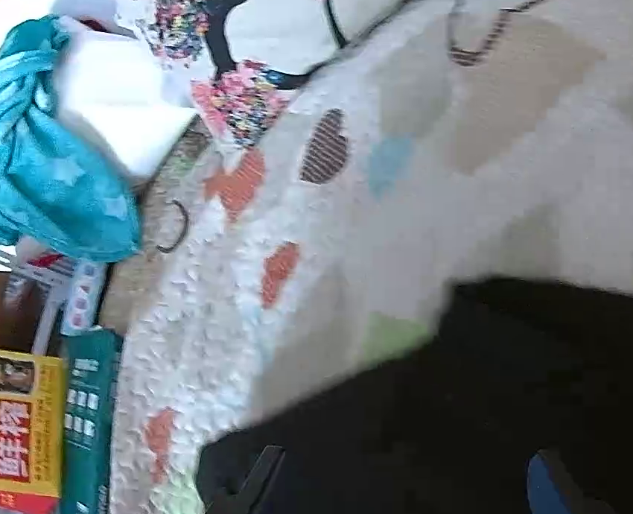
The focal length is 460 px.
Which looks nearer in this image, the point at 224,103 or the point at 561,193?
the point at 561,193

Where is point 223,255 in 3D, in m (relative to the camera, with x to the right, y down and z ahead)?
(-0.111, -0.003, 0.541)

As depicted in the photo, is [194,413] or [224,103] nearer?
[194,413]

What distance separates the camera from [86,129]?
685 millimetres

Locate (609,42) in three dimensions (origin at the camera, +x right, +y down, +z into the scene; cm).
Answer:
(15.1, -12.8, 19.6)

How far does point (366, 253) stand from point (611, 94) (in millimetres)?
195

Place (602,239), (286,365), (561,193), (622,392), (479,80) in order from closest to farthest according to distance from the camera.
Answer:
1. (622,392)
2. (602,239)
3. (561,193)
4. (479,80)
5. (286,365)

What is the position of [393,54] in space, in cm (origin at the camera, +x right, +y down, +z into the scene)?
(6.2, -19.0, 39.1)

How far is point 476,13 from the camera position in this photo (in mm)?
311

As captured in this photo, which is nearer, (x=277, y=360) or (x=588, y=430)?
(x=588, y=430)

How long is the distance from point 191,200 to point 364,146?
0.37 meters

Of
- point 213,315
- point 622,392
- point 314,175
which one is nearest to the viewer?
point 622,392

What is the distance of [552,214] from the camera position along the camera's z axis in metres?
0.19

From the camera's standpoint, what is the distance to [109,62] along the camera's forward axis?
0.68 metres

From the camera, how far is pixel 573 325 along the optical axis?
0.15 meters

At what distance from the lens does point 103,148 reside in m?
0.71

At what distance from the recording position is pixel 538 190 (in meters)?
0.20

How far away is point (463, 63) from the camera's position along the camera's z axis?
0.994ft

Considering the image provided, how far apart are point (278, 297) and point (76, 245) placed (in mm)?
495

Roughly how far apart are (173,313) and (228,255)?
12.4cm

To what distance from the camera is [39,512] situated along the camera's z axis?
537 mm

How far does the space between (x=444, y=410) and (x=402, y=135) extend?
0.22 meters

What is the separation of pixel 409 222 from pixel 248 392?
211mm
